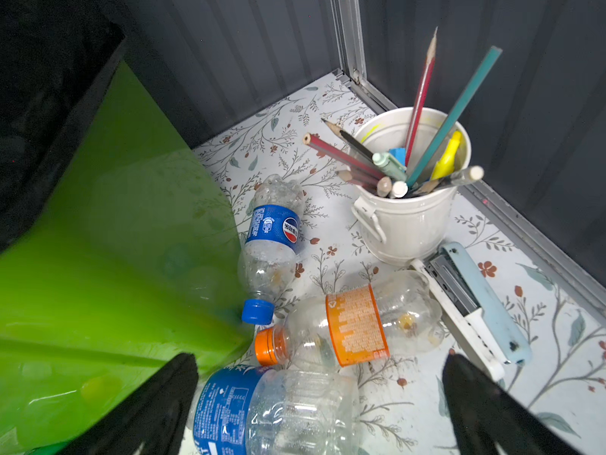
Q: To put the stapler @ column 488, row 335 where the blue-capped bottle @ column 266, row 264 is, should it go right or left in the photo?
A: Left.
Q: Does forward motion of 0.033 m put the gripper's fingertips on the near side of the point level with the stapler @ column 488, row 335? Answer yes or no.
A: Yes.
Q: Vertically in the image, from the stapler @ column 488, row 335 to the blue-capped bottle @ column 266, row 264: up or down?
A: Up.
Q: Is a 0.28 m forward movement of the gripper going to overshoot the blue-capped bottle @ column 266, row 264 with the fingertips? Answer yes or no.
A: Yes.
